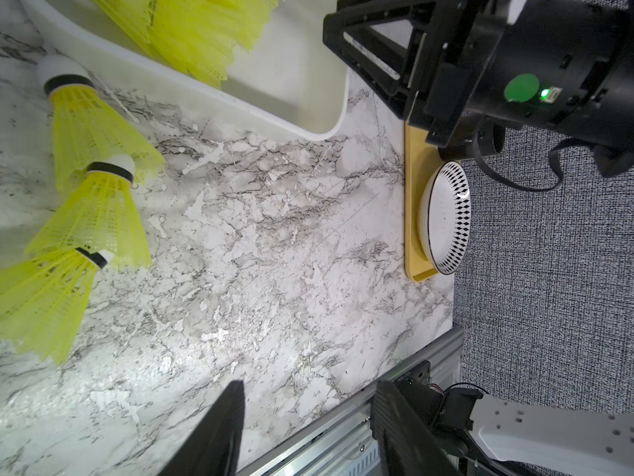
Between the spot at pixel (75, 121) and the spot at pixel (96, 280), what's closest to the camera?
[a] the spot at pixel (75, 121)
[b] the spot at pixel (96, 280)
[a]
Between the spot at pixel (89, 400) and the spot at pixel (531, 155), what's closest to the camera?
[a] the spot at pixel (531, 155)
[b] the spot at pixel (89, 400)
[b]
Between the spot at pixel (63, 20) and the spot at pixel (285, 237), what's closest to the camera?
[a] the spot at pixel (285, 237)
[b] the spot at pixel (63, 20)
[b]
